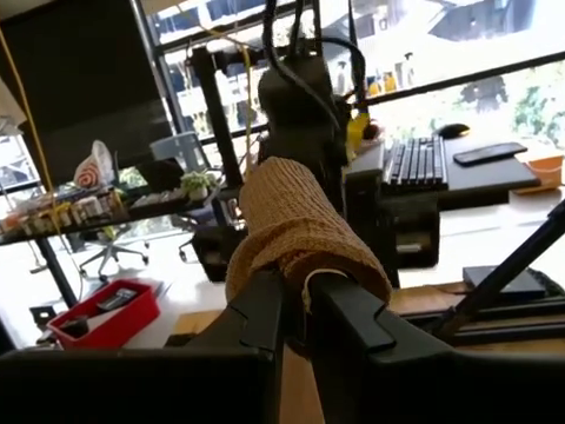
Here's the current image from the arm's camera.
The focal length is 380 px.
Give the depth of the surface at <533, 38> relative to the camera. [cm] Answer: Depth: 294.1 cm.
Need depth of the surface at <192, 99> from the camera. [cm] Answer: The camera is 331.7 cm from the surface at <192, 99>.
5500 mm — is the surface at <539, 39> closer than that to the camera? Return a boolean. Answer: true
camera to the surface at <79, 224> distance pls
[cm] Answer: It's about 213.6 cm away.
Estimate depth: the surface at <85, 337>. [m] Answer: Estimated at 2.103 m.
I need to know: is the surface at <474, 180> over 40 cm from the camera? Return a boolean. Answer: true
